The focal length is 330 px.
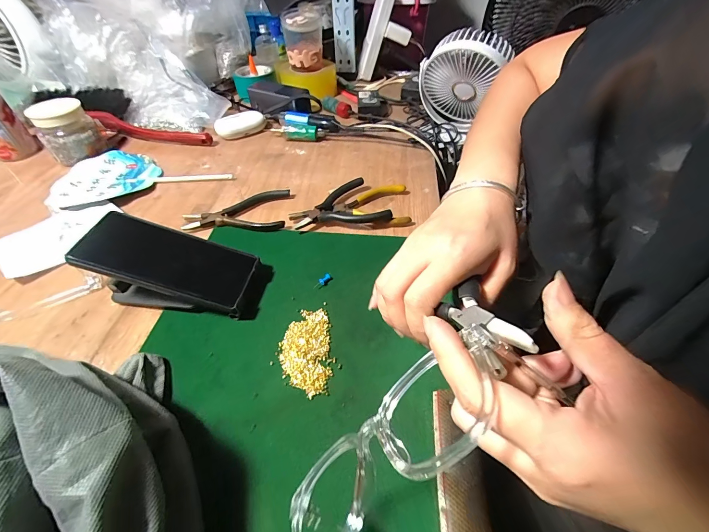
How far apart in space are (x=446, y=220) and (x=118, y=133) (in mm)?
702

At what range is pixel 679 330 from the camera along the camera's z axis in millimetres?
166

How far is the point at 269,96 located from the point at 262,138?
0.10m

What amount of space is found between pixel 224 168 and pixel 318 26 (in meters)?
0.36

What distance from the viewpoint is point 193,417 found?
0.28 m

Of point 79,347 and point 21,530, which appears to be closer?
point 21,530

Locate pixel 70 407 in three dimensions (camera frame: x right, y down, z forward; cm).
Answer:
(-15.8, 7.9, 18.1)

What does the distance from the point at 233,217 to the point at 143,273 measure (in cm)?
15.4

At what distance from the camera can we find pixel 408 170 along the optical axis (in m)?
0.53

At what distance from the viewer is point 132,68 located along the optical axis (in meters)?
0.64

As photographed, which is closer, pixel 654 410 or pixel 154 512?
pixel 654 410

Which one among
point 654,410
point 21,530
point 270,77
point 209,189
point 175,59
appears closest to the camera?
point 654,410

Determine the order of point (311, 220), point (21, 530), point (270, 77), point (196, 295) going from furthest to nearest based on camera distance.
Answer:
point (270, 77)
point (311, 220)
point (196, 295)
point (21, 530)

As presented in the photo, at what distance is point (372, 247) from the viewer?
405 millimetres

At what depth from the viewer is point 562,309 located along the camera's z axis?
145mm

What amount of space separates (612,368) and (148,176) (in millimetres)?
608

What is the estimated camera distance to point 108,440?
0.18m

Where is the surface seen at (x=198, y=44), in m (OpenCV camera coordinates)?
(-0.346, -0.492, 0.721)

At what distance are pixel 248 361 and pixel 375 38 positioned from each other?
744 mm

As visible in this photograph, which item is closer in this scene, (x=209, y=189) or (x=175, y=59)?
(x=209, y=189)

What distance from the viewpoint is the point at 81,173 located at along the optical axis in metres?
0.53

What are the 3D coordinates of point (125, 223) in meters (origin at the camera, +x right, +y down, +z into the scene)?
(-0.241, -0.044, 0.342)

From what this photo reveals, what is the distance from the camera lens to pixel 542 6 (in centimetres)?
67.0
